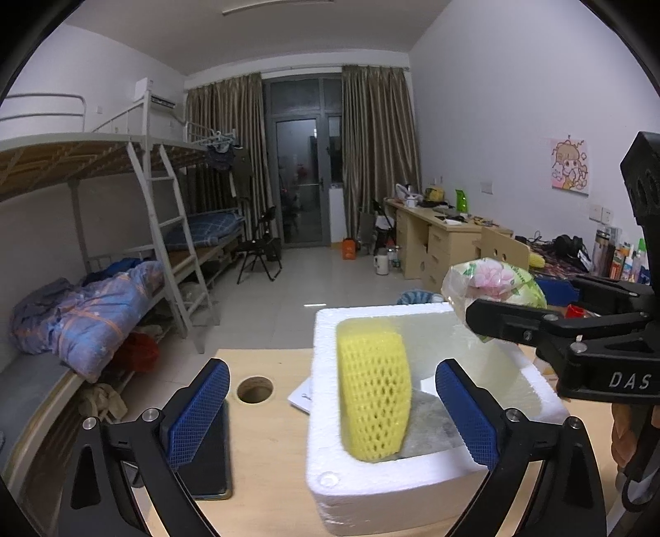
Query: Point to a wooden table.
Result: (268, 438)
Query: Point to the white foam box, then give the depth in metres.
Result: (371, 488), 0.09 meters
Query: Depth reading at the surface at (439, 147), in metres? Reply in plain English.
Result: The surface at (439, 147) sits about 2.46 meters away.
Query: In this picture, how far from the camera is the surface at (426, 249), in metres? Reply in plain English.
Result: 2.39 meters.
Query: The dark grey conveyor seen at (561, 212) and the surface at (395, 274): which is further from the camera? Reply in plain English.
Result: I don't see any dark grey conveyor in this image.
